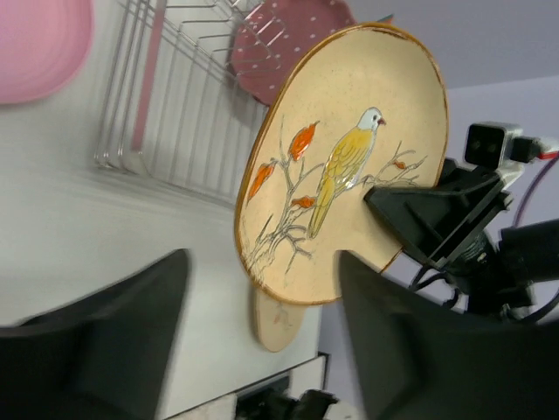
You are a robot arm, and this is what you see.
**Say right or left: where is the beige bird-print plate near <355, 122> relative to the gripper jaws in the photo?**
Right

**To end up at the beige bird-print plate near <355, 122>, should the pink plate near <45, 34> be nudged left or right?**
Right

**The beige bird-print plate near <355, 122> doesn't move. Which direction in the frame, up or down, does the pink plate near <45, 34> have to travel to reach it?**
Down

